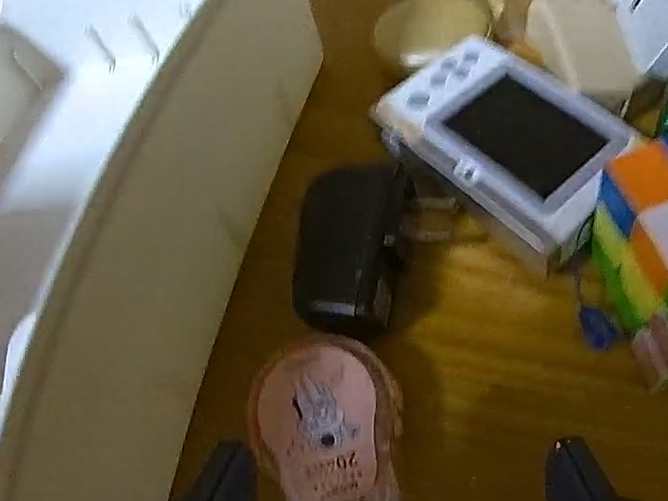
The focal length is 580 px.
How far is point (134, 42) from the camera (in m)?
0.278
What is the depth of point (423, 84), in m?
0.200
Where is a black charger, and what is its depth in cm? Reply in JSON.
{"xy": [347, 250], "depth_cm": 17.9}
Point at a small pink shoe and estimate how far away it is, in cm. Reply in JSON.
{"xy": [335, 445], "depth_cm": 15.9}
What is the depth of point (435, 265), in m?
0.196
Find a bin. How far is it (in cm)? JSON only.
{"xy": [99, 128], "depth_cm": 27.3}
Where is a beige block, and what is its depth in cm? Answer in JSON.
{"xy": [579, 46], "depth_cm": 19.4}
